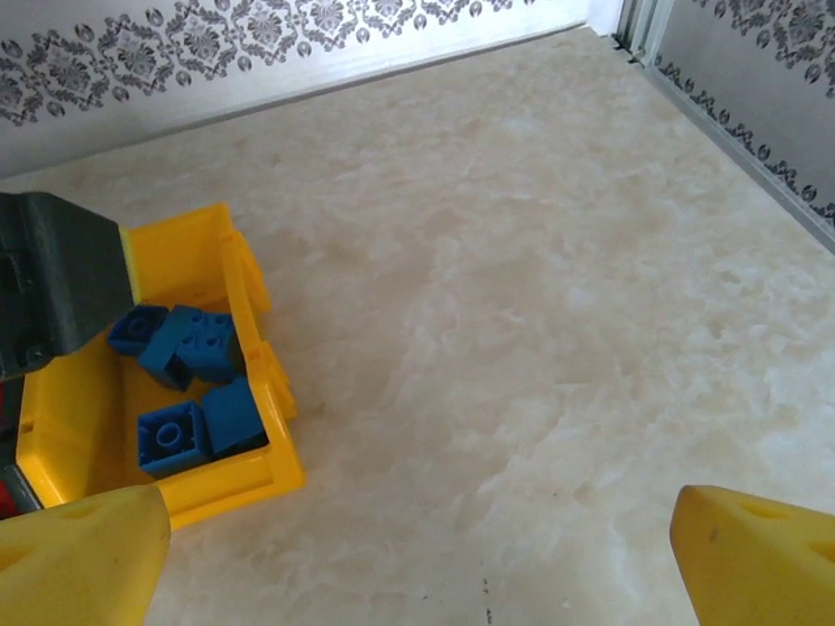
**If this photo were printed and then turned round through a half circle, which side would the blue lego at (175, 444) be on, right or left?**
right

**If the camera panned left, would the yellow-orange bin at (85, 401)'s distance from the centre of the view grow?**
no

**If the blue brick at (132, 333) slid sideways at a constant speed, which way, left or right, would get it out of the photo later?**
right

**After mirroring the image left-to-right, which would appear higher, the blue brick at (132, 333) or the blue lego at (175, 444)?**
the blue brick

